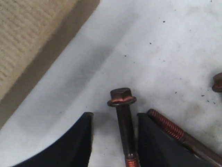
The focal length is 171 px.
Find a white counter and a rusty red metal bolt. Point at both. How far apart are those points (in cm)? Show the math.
White counter: pixel (166, 52), depth ≈ 12.7 cm
Rusty red metal bolt: pixel (124, 114), depth ≈ 11.8 cm
Gap in the image plane ≈ 5.5 cm
Depth gap = 12.7 − 11.8 = 0.9 cm
Total distance = √(gap in the image plane² + depth gap²) = √(5.5² + 0.9²) = 5.6 cm
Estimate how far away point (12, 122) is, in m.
0.13
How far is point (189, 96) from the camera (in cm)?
12.8
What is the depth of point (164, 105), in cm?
12.8
